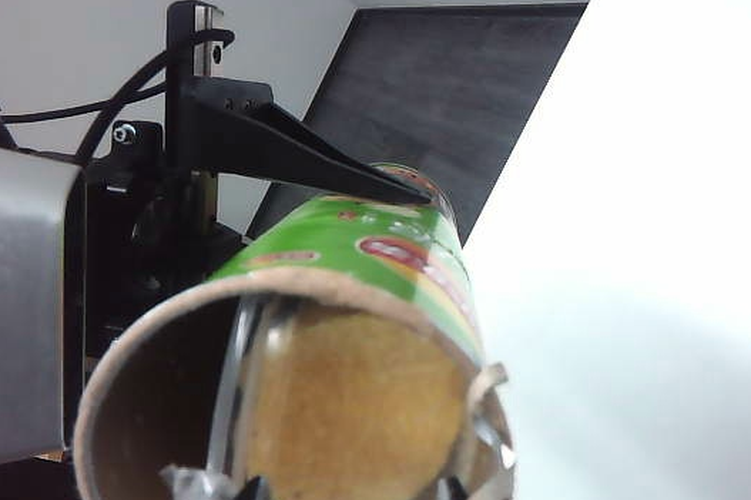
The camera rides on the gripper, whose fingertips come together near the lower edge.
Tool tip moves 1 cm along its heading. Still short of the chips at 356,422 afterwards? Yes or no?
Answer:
Yes.
